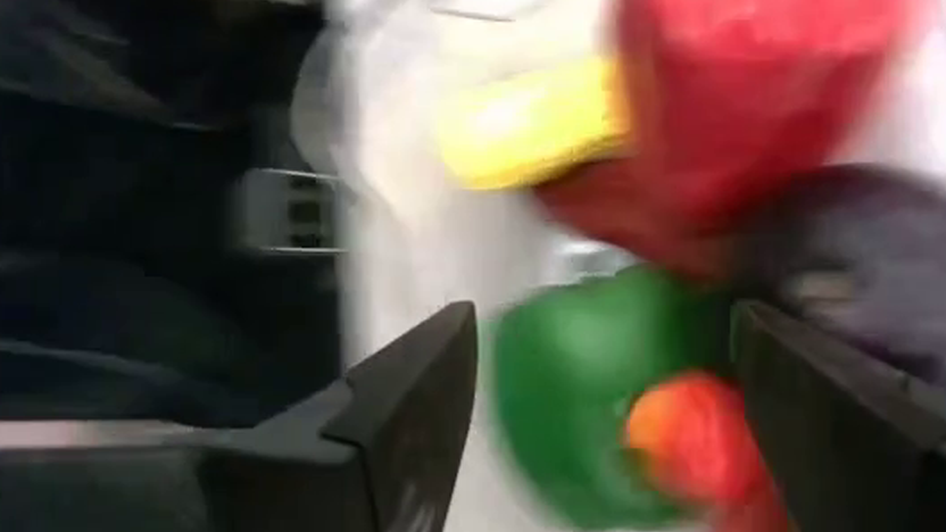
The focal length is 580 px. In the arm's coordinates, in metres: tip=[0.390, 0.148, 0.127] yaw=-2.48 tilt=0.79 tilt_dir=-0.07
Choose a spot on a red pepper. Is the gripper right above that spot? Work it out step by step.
Red pepper: at (761, 41)
Where the gripper would land: (715, 325)
Gap right in the picture ≈ 0.024 m
Gap up in the picture ≈ 0.060 m
Picture right, in the arm's axes = (cos(yaw), sin(yaw)) = (cos(-2.48), sin(-2.48)) = (-0.789, -0.614)
Picture up, in the arm's axes = (-sin(yaw), cos(yaw)) = (0.614, -0.789)
Move = gap right × picture right + gap up × picture up = 0.024 × (-0.789, -0.614) + 0.060 × (0.614, -0.789) = (0.018, -0.062) m
New position = tip + move = (0.390, 0.148) + (0.018, -0.062) = (0.408, 0.086) m
Length of the move = √(0.018² + (-0.062)²) = 0.065 m
Lined up (within 0.02 m)? 0.065 ≥ 0.02, so no
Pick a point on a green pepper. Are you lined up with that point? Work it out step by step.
Green pepper: at (605, 334)
Where the gripper would land: (715, 325)
Gap right in the picture ≈ -0.026 m
Gap up in the picture ≈ -0.003 m
Picture right, in the arm's axes = (cos(yaw), sin(yaw)) = (cos(-2.48), sin(-2.48)) = (-0.789, -0.614)
Picture up, in the arm's axes = (-sin(yaw), cos(yaw)) = (0.614, -0.789)
Move = gap right × picture right + gap up × picture up = -0.026 × (-0.789, -0.614) + (-0.003) × (0.614, -0.789) = (0.019, 0.018) m
New position = tip + move = (0.390, 0.148) + (0.019, 0.018) = (0.409, 0.166) m
Length of the move = √(0.019² + 0.018²) = 0.026 m
Lined up (within 0.02 m)? 0.026 ≥ 0.02, so no
